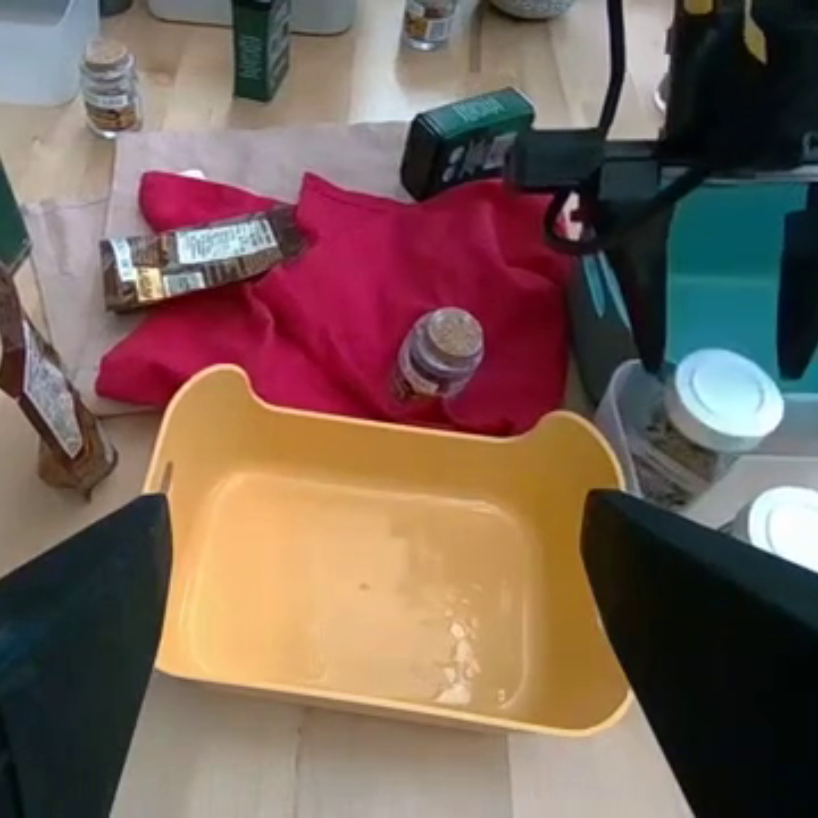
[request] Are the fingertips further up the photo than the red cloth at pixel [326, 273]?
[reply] no
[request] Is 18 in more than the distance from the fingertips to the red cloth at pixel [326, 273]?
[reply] yes
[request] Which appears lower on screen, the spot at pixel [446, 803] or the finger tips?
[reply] the spot at pixel [446, 803]
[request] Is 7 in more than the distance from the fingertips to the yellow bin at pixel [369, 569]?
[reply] no
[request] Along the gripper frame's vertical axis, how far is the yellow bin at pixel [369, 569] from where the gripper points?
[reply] down 6.1 in
